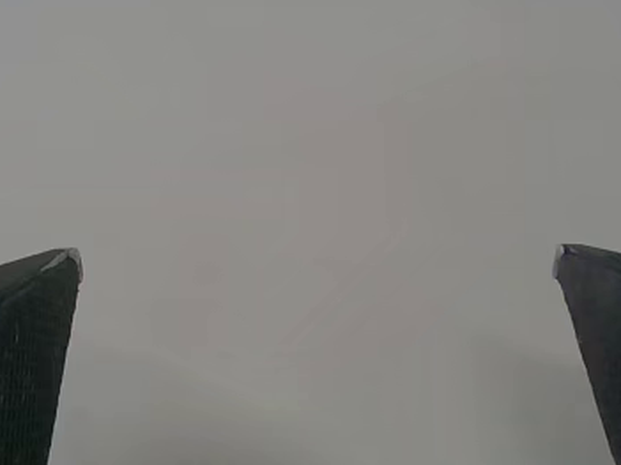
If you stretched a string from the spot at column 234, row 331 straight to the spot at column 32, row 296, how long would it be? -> 65mm
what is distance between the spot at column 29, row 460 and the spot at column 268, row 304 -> 78mm
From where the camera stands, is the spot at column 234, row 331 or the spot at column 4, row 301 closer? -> the spot at column 4, row 301
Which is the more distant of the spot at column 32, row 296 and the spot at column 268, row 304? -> the spot at column 268, row 304
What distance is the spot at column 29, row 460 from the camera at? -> 78mm
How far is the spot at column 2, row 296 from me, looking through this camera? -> 75mm
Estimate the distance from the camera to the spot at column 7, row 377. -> 73mm
